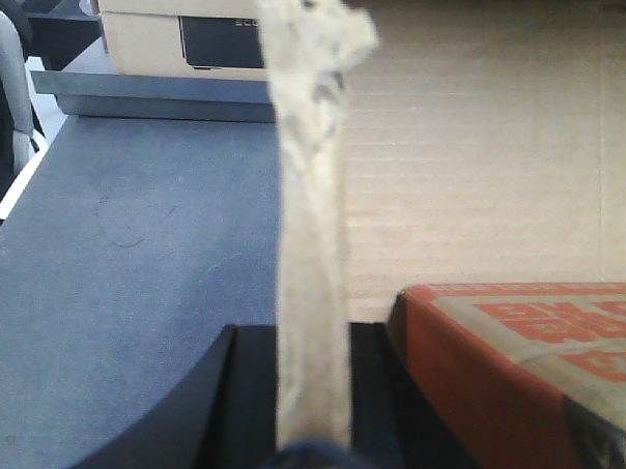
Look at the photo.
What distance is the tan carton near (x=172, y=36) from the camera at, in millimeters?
749

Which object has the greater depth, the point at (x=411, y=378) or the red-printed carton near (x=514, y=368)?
red-printed carton near (x=514, y=368)

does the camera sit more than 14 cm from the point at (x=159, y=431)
no

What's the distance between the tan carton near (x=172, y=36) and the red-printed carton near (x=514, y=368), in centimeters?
73

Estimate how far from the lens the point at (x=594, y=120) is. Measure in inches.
11

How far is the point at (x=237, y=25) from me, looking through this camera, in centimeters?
75

